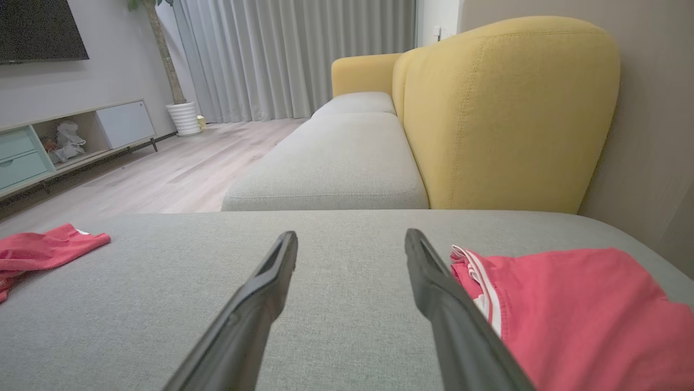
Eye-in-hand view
what depth is the spot at (597, 226) at
Report lengths in cm. Tell me briefly. Answer: 43.9cm.
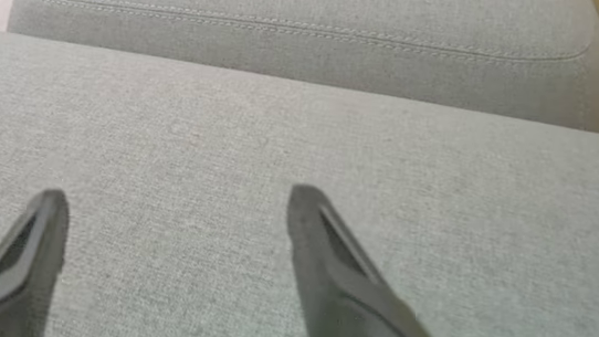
what depth is the spot at (574, 81) at
Report lengths in cm. Tell me briefly. Answer: 47.4cm.
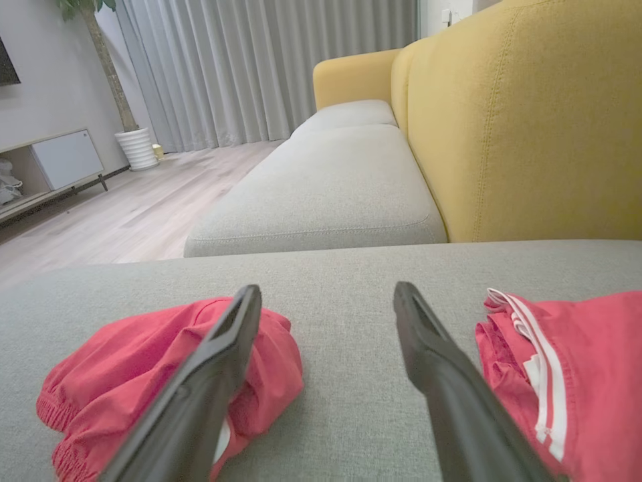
what depth is the spot at (83, 56) at
Report lengths in cm. Tell me briefly. Answer: 306.1cm.
